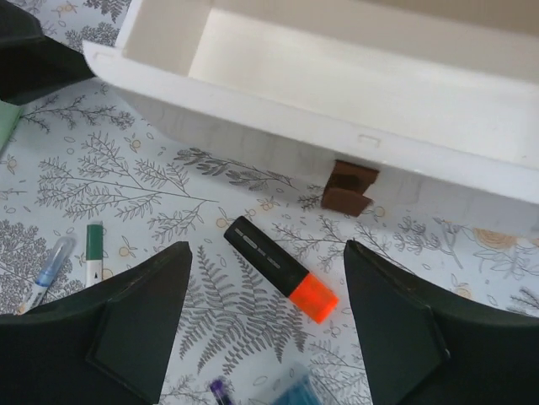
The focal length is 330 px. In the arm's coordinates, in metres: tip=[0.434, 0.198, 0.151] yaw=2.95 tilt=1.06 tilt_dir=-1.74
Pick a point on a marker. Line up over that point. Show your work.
Marker: at (277, 267)
Spot straight below the gripper: (275, 257)
Gap right in the picture ≈ 0.001 m
Gap up in the picture ≈ -0.007 m
Picture right, in the arm's axes = (cos(yaw), sin(yaw)) = (cos(2.95), sin(2.95)) = (-0.982, 0.190)
Picture up, in the arm's axes = (-sin(yaw), cos(yaw)) = (-0.190, -0.982)
Move = gap right × picture right + gap up × picture up = 0.001 × (-0.982, 0.190) + (-0.007) × (-0.190, -0.982) = (0.000, 0.007) m
New position = tip + move = (0.434, 0.198) + (0.000, 0.007) = (0.434, 0.205) m
Length of the move = √(0.000² + 0.007²) = 0.007 m
Lined up before the move (within 0.02 m)? 0.007 < 0.02, so yes
